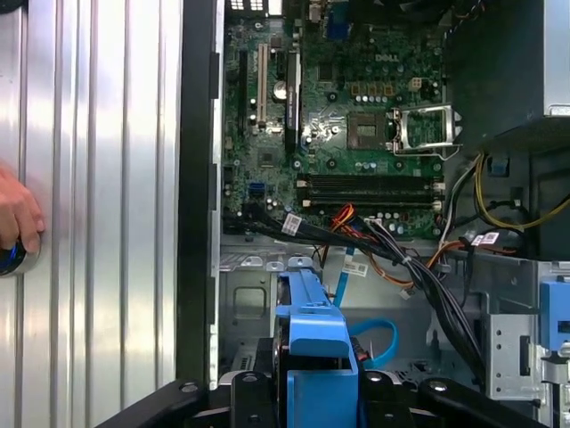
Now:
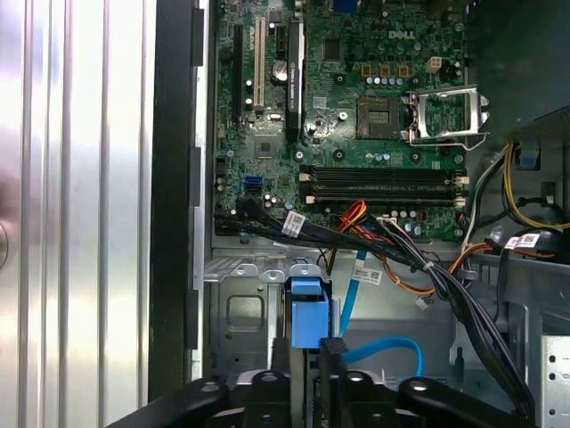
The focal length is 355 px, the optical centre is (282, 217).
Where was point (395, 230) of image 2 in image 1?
[380, 230]
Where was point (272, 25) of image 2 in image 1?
[273, 50]
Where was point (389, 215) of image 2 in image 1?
[375, 216]
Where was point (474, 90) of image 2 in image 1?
[449, 107]
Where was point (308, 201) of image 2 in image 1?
[305, 204]
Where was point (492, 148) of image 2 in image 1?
[468, 157]
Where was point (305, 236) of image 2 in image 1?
[301, 235]
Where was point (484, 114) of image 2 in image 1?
[458, 128]
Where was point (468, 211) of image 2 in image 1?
[445, 213]
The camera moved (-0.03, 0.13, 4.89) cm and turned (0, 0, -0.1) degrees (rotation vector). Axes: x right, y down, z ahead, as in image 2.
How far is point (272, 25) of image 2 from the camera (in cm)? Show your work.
In image 1: (273, 50)
Lens distortion: small
Without the rotation = (273, 50) rotated by (0, 0, 0.1) degrees = (273, 50)
Shift in y = 50 - 25 = 25 px
Pixels from centre = 50 - 217 = -167 px
Depth = (focal length · move down - pixels from centre · move ahead) / shift = (355 · 0.13 - (-167) · 4.89) / 25 = (46.15 - (-816.63)) / 25 = 862.78 / 25 = 34.5 cm
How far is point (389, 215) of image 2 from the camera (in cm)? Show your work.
In image 1: (375, 216)
Lens distortion: small
Without the rotation = (375, 216) rotated by (0, 0, 0.1) degrees = (375, 216)
Shift in x = 375 - 389 = -14 px
Pixels from centre = 375 - 282 = 93 px
Depth = (focal length · move right - pixels from centre · move ahead) / shift = (355 · (-0.03) - 93 · 4.89) / (-14) = (-10.65 - 454.77) / (-14) = -465.42 / (-14) = 33.2 cm
